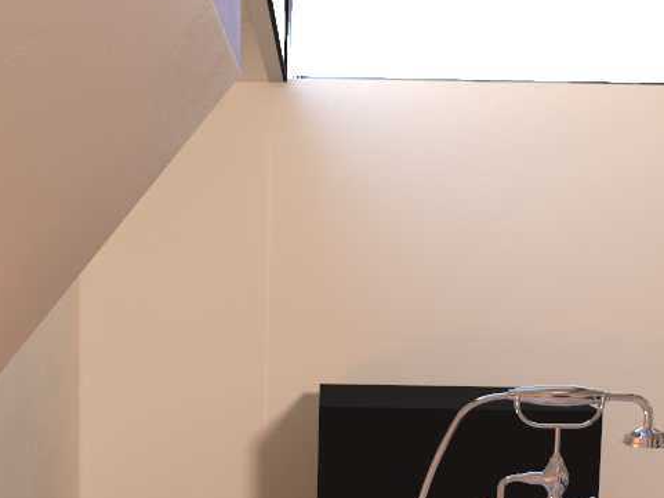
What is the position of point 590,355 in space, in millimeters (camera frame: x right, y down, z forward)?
(1022, 420, 4832)

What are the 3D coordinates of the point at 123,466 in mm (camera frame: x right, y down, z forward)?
(-834, 868, 4821)

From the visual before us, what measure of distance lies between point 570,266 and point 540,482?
3.14 metres

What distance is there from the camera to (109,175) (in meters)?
2.00

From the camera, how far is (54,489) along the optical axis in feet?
14.4

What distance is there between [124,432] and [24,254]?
307 cm

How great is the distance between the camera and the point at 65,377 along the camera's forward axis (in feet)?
15.0

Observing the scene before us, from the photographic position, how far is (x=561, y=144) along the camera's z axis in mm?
4851

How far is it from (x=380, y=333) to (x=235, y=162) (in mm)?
875

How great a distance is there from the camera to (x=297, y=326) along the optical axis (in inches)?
190

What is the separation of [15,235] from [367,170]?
318 cm

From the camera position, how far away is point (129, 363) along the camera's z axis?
482 centimetres

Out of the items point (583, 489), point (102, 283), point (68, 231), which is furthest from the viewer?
point (102, 283)

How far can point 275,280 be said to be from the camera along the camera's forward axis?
15.8ft

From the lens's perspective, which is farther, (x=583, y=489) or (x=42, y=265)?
(x=583, y=489)

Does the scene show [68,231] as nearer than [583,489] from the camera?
Yes

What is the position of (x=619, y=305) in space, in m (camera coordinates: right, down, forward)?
(1.13, 0.22, 4.83)

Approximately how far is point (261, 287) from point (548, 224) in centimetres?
115

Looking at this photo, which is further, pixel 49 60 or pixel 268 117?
pixel 268 117

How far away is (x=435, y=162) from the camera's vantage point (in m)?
4.85

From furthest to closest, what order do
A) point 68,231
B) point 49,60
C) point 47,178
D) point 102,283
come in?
point 102,283, point 68,231, point 47,178, point 49,60

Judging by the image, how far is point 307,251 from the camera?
190 inches

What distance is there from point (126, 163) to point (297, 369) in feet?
9.34
